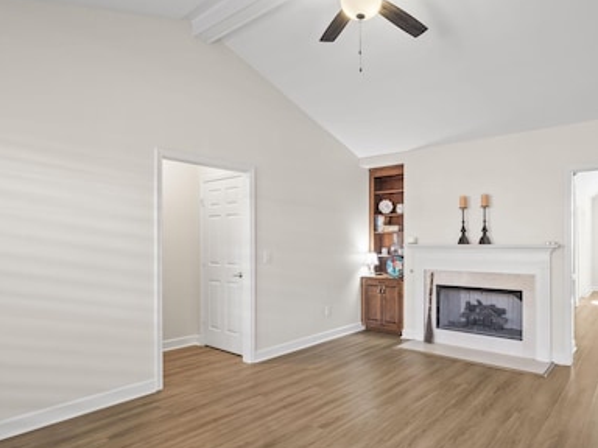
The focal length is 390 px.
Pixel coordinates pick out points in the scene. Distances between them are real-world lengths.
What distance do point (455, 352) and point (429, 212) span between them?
1.81m

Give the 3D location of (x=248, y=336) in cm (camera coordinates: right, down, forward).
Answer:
(-50, 123, 428)

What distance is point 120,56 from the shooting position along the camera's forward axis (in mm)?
3587

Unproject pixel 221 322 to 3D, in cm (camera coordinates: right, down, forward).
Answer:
(-89, 123, 494)

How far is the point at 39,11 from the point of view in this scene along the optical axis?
3.23m

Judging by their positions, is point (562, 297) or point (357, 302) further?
point (357, 302)

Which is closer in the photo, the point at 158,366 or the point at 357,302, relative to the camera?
the point at 158,366

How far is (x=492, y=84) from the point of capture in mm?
3601

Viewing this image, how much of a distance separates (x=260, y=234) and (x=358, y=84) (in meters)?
1.91

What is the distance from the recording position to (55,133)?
3225 mm

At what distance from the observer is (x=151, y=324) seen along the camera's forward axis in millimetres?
3609

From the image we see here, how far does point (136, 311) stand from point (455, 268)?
3479 millimetres

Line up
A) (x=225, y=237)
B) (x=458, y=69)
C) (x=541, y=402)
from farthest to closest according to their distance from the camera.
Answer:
(x=225, y=237) → (x=458, y=69) → (x=541, y=402)

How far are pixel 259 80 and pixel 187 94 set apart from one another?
36.2 inches

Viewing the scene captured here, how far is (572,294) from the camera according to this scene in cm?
375

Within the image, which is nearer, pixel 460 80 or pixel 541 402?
pixel 541 402

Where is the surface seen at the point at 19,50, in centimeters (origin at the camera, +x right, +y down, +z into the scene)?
(-186, -117, 313)

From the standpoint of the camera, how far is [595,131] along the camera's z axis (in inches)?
143

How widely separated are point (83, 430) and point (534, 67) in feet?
15.0

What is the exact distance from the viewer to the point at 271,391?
3444 millimetres

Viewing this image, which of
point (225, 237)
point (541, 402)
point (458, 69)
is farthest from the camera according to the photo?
point (225, 237)

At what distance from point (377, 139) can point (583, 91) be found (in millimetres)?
2371

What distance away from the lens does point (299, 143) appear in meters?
4.92
